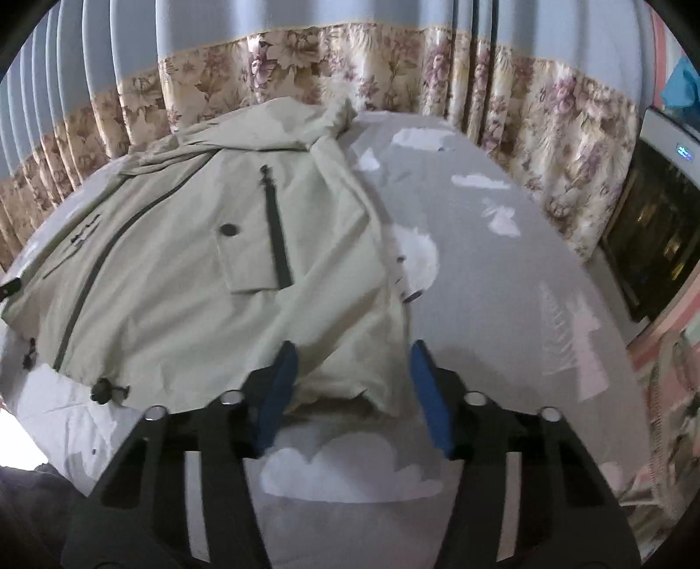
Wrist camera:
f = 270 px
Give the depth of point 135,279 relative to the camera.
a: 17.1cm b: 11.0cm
a
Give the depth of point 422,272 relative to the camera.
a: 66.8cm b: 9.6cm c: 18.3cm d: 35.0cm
c
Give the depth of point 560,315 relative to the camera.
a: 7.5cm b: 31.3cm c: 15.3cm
c
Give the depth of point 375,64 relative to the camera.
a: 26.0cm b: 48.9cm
b
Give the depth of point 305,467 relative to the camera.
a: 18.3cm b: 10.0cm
b
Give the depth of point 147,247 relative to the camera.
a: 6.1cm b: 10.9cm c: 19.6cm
c
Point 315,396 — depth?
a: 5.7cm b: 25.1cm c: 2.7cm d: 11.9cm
d
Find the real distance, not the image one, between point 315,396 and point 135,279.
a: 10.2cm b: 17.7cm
b
